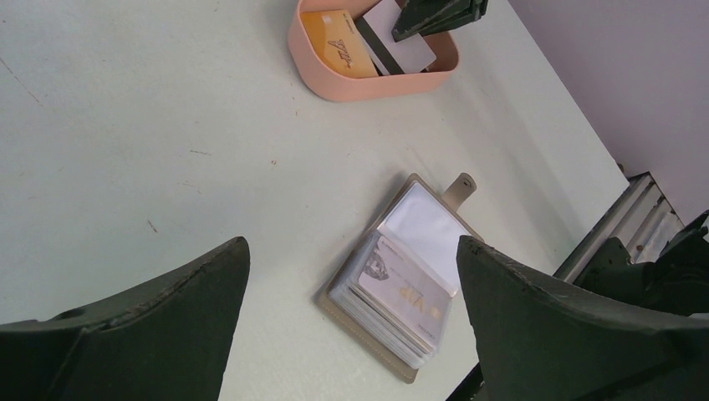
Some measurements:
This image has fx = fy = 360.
Work out how far the spot at pixel (232, 344) is from the camera's viewpoint. Measure in centimeters. No need to be exact.
25
distance camera the spot at pixel (462, 154)
Measure in centimeters. No need to be exact.
41
Which has the larger depth value, the light card @ (407, 288) or the spot at pixel (602, 247)?
spot at pixel (602, 247)
Which is closer: the spot at pixel (396, 89), the spot at pixel (271, 293)?
spot at pixel (271, 293)
